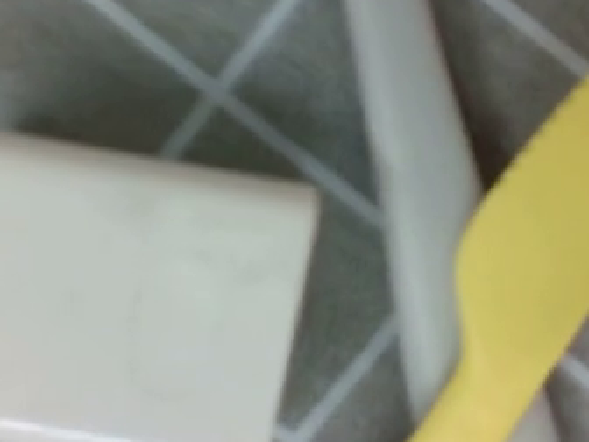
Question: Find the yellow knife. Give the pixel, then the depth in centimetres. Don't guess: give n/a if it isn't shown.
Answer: column 582, row 200, 18.7 centimetres

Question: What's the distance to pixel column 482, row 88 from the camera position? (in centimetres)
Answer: 19.5 centimetres

